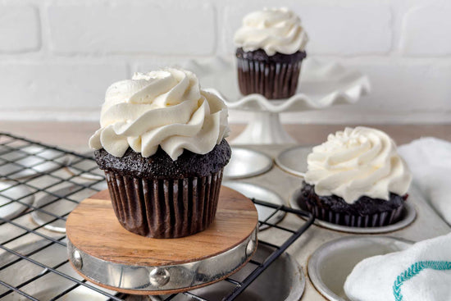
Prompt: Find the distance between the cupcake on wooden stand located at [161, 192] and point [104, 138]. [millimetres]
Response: 42 mm

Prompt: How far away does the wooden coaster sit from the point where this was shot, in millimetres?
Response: 409 mm

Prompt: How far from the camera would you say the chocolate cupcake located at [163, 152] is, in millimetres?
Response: 414 mm

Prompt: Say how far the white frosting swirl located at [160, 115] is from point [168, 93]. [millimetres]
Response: 13 mm

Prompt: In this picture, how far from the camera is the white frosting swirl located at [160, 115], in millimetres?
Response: 411 mm

